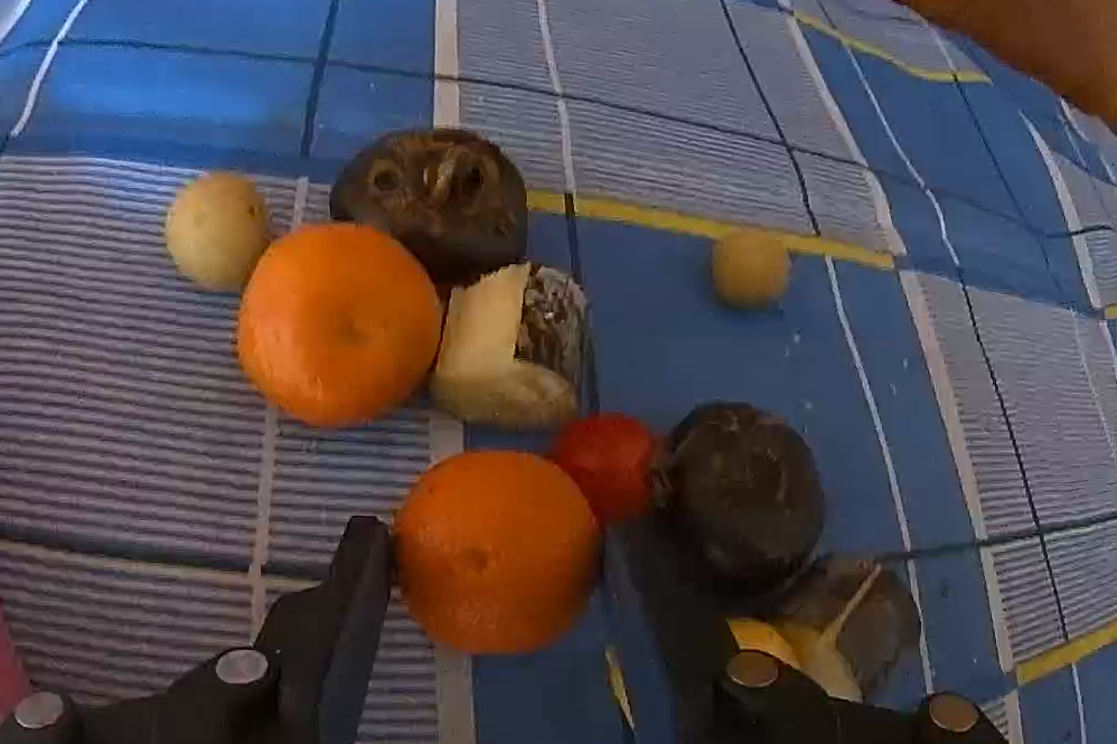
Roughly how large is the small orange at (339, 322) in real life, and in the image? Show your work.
True span ≈ 4.0 cm
Endpoints: (288, 412), (389, 236)
Apparent span = √((389 - 288)² + (412 - 236)²) = 203 px
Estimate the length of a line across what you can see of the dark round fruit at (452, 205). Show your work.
True span ≈ 4.8 cm
Endpoints: (363, 149), (524, 251)
Apparent span = √((524 - 363)² + (251 - 149)²) = 191 px
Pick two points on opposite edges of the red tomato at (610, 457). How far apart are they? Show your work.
True span ≈ 2.3 cm
Endpoints: (579, 418), (649, 505)
Apparent span = √((649 - 579)² + (505 - 418)²) = 112 px
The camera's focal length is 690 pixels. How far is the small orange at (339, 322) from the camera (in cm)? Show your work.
Distance = focal length × true span / apparent span = 690 × 4.0 / 203 = 13.6 cm
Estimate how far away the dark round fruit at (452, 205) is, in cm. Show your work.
Distance = focal length × true span / apparent span = 690 × 4.8 / 191 = 17.3 cm
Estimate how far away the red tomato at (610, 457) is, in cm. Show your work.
Distance = focal length × true span / apparent span = 690 × 2.3 / 112 = 14.2 cm
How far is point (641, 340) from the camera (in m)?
0.182
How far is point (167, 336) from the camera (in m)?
0.149
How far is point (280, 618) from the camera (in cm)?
8.9
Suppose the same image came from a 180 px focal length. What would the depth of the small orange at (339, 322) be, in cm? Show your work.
Distance = focal length × true span / apparent span = 180 × 4.0 / 203 = 3.5 cm
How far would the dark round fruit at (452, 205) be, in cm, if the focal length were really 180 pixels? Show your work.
Distance = focal length × true span / apparent span = 180 × 4.8 / 191 = 4.5 cm
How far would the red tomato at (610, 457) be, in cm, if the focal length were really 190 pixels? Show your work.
Distance = focal length × true span / apparent span = 190 × 2.3 / 112 = 3.9 cm
